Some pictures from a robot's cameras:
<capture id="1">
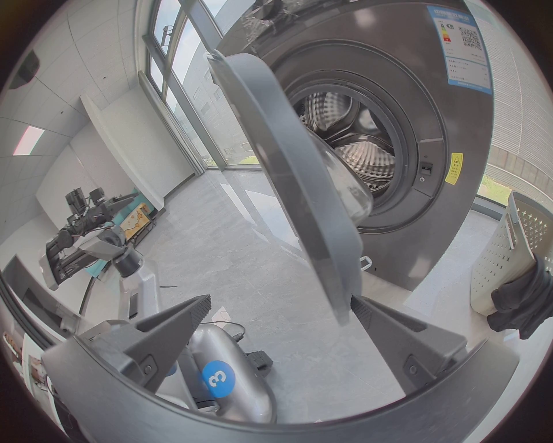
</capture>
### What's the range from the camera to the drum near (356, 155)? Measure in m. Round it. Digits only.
0.5

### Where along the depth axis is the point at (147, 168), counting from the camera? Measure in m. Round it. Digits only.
2.5

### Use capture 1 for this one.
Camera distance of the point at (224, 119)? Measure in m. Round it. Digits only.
1.5

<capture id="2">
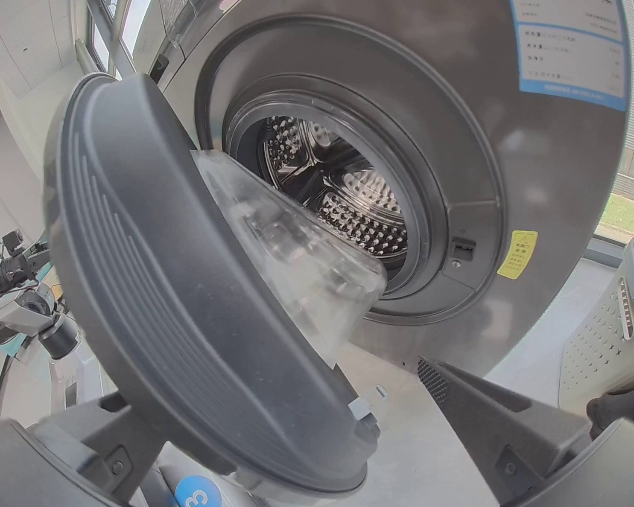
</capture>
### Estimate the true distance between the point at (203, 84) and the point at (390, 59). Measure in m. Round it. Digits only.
0.2

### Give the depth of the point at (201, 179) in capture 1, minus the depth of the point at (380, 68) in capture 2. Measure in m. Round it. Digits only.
2.7

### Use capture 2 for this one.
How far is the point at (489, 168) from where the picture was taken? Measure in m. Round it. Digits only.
0.1

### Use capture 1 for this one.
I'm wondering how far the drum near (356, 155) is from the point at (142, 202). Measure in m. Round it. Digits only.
3.2

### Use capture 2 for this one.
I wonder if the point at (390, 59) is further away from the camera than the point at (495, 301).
nope

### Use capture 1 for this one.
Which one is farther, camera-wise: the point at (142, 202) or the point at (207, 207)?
point at (142, 202)

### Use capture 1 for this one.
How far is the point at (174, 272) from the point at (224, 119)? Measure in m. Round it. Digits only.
1.7

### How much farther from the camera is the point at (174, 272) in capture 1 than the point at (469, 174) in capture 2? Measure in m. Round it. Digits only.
0.9

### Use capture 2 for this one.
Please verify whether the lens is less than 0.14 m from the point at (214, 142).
nope

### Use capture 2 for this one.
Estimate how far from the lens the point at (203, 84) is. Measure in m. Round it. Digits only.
0.2

